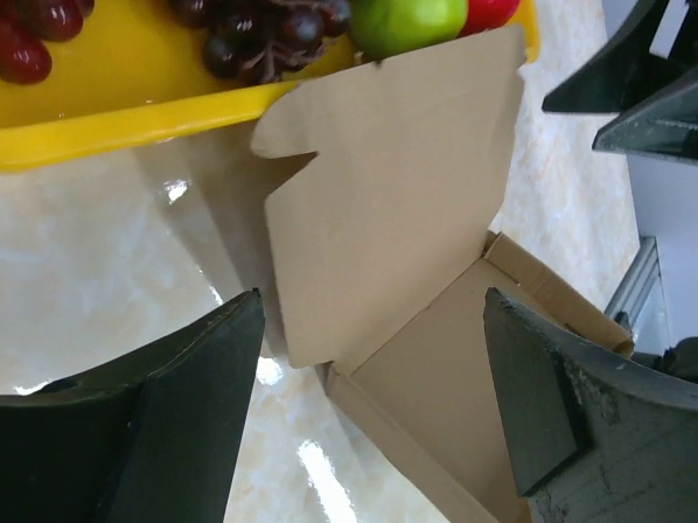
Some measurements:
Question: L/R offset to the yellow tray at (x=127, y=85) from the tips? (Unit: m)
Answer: 0.110 m left

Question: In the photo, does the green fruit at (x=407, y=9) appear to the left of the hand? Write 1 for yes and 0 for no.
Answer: 0

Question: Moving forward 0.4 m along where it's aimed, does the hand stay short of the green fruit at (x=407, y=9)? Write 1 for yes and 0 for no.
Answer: 0

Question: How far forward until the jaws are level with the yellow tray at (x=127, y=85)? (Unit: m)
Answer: 0.101 m

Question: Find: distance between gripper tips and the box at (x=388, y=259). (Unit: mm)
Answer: 136 mm

